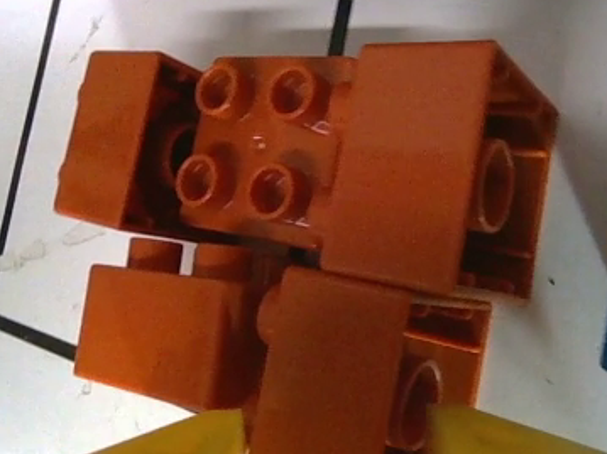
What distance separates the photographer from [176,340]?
0.333 feet

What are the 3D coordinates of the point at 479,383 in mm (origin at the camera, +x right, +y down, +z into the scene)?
(28, 25, 106)

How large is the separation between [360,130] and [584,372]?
0.160 ft

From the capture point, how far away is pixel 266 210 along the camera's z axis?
0.345 ft

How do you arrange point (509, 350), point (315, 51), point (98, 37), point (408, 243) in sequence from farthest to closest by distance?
point (98, 37) → point (315, 51) → point (509, 350) → point (408, 243)

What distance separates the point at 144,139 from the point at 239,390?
4.5 cm

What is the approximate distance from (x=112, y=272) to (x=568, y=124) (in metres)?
0.078

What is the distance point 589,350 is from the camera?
0.320ft

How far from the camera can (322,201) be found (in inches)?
3.99

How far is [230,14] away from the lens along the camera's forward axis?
149mm

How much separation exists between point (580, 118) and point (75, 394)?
127 mm

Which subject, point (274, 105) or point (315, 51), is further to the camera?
point (315, 51)

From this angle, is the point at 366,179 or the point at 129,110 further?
the point at 129,110

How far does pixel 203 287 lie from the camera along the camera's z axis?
10.0 cm

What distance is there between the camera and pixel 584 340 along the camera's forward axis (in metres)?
0.098

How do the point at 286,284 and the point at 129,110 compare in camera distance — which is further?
the point at 129,110

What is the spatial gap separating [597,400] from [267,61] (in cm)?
7.4

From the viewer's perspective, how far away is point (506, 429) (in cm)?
8.1

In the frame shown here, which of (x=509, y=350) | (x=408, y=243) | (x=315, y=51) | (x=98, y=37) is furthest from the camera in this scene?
(x=98, y=37)

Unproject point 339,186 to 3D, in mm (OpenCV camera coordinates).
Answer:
(5, -5, 89)

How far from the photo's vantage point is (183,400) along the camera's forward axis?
99 millimetres

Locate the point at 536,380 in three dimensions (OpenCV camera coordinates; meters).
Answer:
(0.035, 0.023, 0.101)
